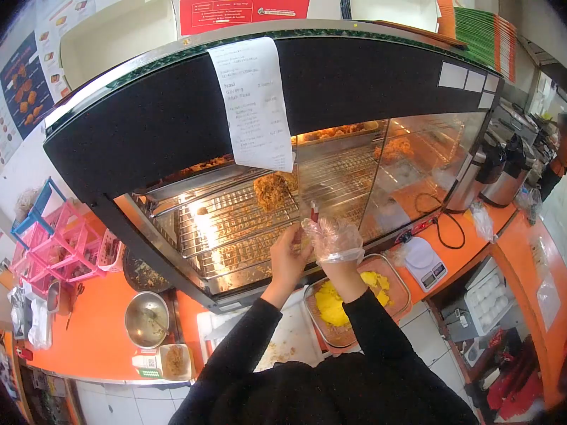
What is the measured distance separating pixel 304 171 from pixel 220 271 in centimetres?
46.2

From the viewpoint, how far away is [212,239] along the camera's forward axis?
2.094 feet

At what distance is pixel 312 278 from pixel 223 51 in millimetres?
623

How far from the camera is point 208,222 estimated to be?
2.184 ft

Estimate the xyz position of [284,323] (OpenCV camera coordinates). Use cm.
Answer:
(0.4, 32.5, 57.9)

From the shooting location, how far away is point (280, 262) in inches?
15.83

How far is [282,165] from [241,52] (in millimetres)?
116

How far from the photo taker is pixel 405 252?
25.08 inches

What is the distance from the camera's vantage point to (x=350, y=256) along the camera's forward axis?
34.7 cm

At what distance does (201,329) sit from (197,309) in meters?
0.118

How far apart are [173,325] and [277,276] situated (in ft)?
1.545

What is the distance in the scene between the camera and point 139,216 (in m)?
0.305

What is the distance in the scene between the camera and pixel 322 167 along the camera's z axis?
0.804 metres

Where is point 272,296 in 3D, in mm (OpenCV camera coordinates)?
(-22, 161, 395)

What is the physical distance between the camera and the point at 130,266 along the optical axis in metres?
0.684

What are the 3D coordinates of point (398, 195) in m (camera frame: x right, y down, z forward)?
(0.467, -0.069, 0.792)

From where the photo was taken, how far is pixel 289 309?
0.609 meters
